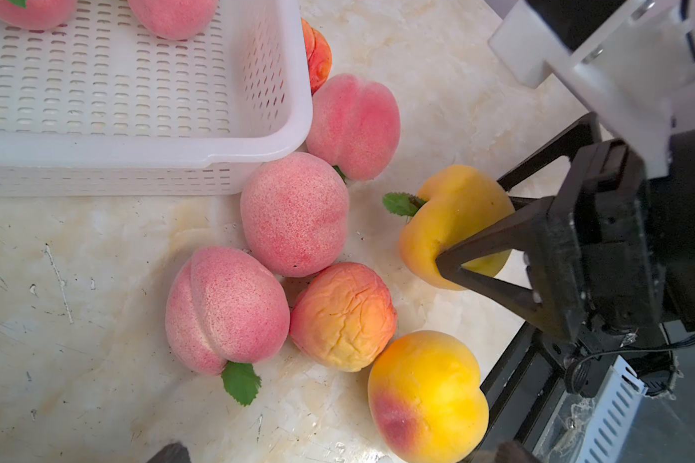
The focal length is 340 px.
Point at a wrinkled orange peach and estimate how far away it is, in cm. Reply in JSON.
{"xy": [316, 46], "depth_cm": 29.0}
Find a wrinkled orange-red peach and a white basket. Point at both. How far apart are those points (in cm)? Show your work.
Wrinkled orange-red peach: pixel (343, 313), depth ≈ 21.1 cm
White basket: pixel (89, 106), depth ≈ 26.9 cm
Gap in the image plane ≈ 25.1 cm
Depth gap = 26.9 - 21.1 = 5.8 cm
Straight-line distance = √(gap in the image plane² + depth gap²) = √(25.1² + 5.8²) = 25.8 cm
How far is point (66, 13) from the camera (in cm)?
26.9
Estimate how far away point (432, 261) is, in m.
0.22
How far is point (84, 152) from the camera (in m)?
0.16
